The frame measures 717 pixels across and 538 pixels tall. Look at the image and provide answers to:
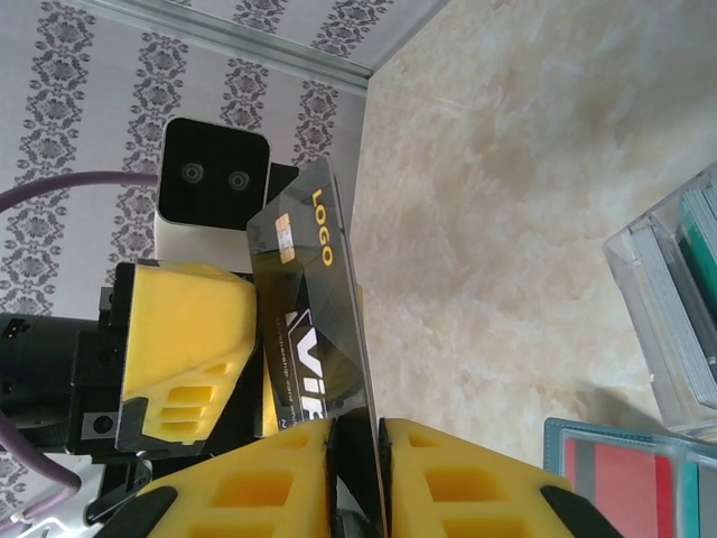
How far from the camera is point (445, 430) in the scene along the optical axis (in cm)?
43.9

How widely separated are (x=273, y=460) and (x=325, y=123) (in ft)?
2.65

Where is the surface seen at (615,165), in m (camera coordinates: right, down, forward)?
(0.177, -0.075, 0.300)

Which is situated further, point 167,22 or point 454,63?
point 167,22

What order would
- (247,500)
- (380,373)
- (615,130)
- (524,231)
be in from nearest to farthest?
(247,500) < (615,130) < (524,231) < (380,373)

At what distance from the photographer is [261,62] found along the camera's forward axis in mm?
770

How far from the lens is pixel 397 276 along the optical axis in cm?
58.2

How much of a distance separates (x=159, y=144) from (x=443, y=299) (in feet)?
1.76

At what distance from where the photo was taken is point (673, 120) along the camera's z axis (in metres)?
0.27

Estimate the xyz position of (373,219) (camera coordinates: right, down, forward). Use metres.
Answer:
(0.023, -0.084, 0.679)

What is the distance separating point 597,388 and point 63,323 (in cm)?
31.9

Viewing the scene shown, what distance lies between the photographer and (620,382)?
278mm

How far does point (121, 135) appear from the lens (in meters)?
0.69

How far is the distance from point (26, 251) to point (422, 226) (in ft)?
1.91

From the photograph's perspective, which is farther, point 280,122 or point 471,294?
point 280,122

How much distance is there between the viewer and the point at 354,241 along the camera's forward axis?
0.74 meters

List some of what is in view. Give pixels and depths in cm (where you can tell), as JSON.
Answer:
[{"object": "clear box", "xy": [672, 325]}, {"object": "dark credit card", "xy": [308, 303], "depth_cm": 9.9}]

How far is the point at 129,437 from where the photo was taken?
124 mm
